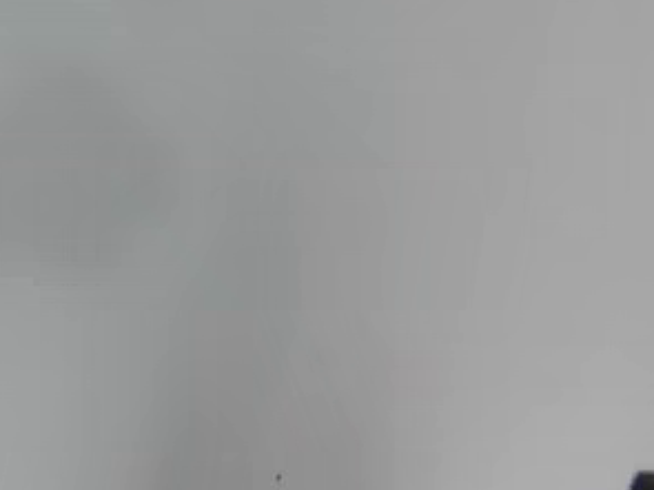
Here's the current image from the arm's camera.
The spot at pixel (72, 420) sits 37.2 cm from the camera.
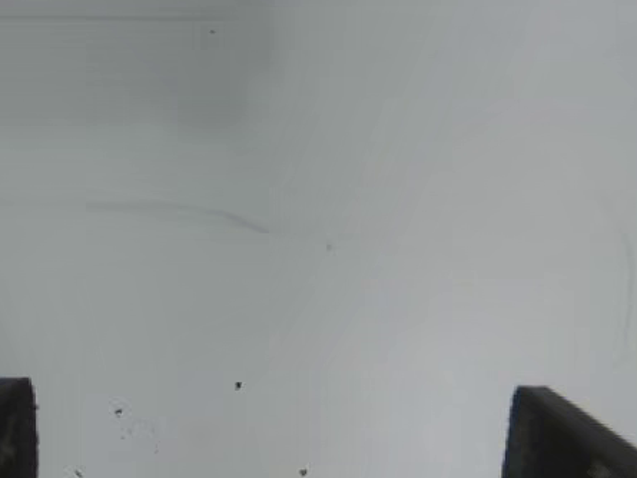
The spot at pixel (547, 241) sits 28.4 cm from the camera.
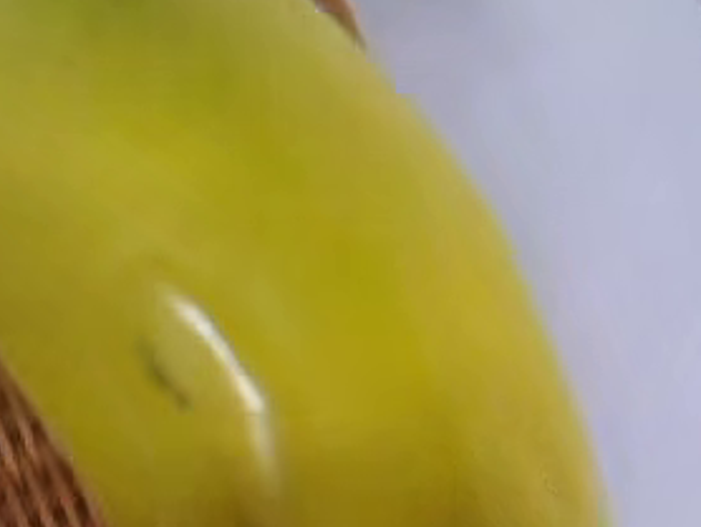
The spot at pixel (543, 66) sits 42.4 cm from the camera.
